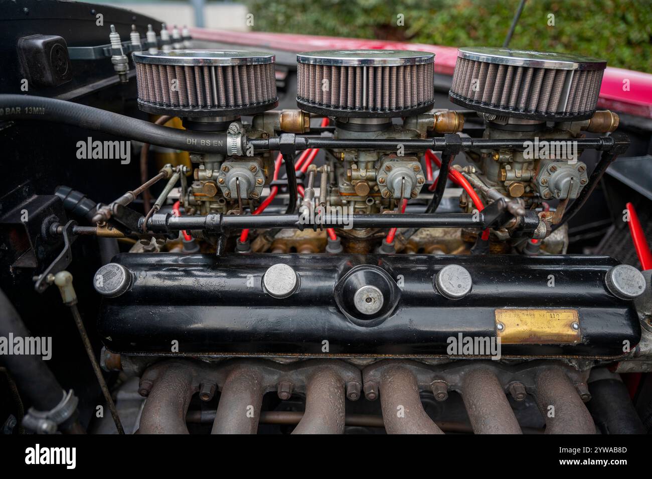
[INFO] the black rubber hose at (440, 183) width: 1 centimeter
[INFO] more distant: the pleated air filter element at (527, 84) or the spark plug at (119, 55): The spark plug
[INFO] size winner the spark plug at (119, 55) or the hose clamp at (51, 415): The spark plug
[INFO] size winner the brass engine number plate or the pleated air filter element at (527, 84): The pleated air filter element
